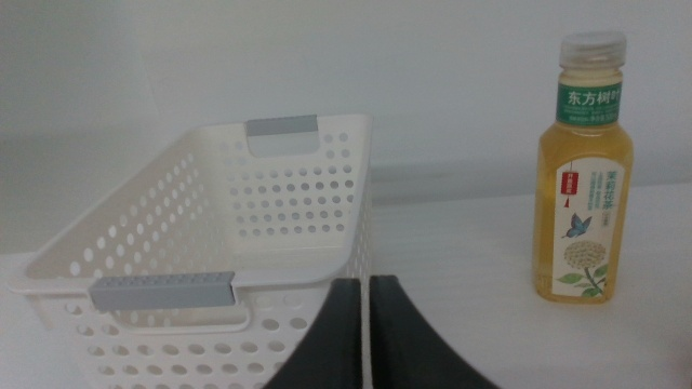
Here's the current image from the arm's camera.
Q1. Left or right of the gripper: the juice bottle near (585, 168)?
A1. In this image, the juice bottle near (585, 168) sits on the gripper's right.

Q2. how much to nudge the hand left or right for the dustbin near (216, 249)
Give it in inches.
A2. Seen from the wrist camera, the dustbin near (216, 249) is offset from the fingertips by 5.3 in left.

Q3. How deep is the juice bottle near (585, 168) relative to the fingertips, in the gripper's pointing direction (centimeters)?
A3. Ignoring sideways offset, the juice bottle near (585, 168) is ahead of the fingertips along the approach axis by 22.0 cm.

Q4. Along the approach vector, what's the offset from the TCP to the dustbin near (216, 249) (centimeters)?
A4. Along where the gripper points, the separation between its tips and the dustbin near (216, 249) is 34.2 cm.

